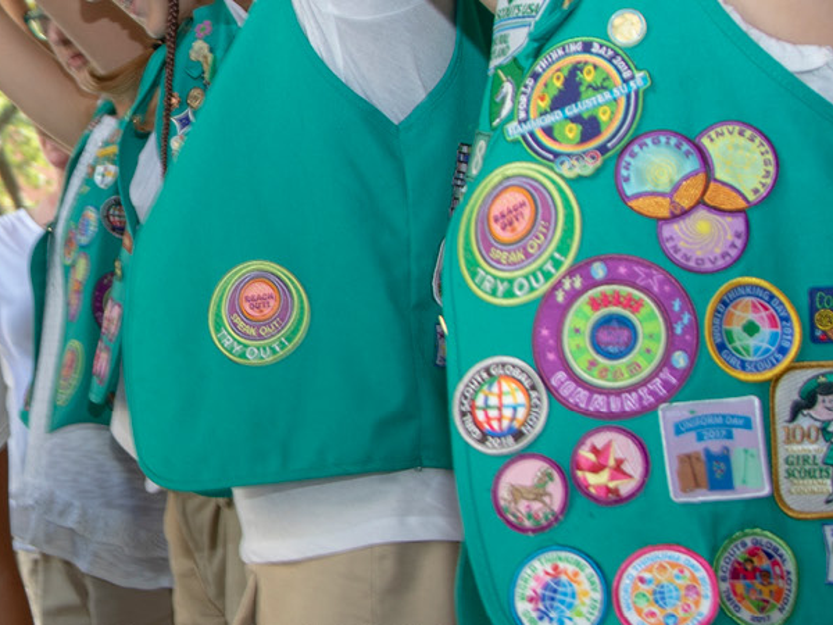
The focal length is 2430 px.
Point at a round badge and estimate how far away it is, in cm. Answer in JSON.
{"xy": [614, 338], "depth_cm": 102.5}
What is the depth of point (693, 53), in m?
1.04
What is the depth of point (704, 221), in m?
1.02
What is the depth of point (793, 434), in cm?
100.3
